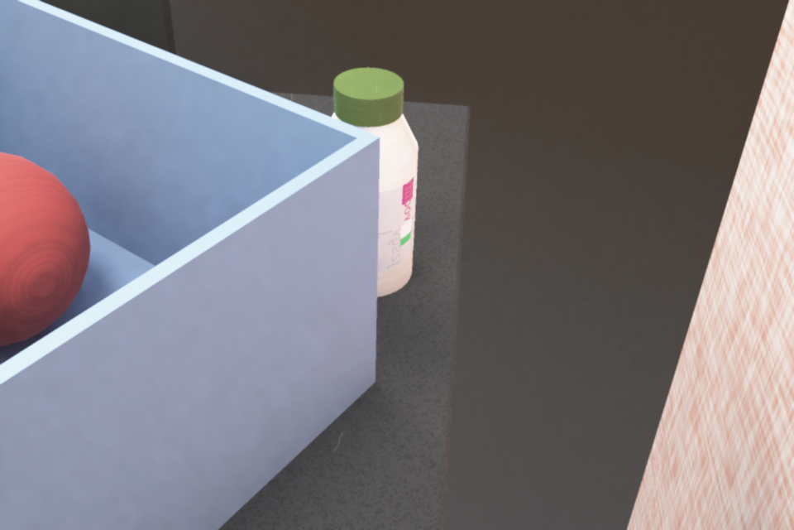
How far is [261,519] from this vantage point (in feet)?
1.081

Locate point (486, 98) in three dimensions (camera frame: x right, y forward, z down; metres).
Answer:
(0.209, 2.098, -0.386)

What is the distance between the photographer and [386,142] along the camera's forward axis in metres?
0.386

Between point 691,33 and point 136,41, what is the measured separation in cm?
231.3

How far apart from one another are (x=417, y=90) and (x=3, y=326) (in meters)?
1.825

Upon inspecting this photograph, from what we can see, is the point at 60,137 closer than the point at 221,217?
No

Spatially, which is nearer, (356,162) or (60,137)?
(356,162)

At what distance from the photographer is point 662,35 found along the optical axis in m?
2.416

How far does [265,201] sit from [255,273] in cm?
2.3

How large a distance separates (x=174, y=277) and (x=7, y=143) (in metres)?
0.268

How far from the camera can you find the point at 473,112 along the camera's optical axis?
2045 millimetres

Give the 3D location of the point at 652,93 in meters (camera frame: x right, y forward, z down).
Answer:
(0.609, 2.143, -0.406)

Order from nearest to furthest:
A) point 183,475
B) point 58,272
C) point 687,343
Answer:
point 183,475
point 58,272
point 687,343

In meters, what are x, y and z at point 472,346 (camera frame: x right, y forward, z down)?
(0.120, 1.433, 0.130)

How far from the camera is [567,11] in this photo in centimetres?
252.7

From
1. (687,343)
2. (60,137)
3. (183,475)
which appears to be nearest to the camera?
(183,475)

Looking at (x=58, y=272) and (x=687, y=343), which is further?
(x=687, y=343)

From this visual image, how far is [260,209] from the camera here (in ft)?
0.904

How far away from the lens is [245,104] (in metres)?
0.339

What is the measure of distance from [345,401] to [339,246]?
81 millimetres

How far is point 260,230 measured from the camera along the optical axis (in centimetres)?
27.7

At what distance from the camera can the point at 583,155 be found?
191.0 centimetres

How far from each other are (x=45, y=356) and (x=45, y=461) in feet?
0.109
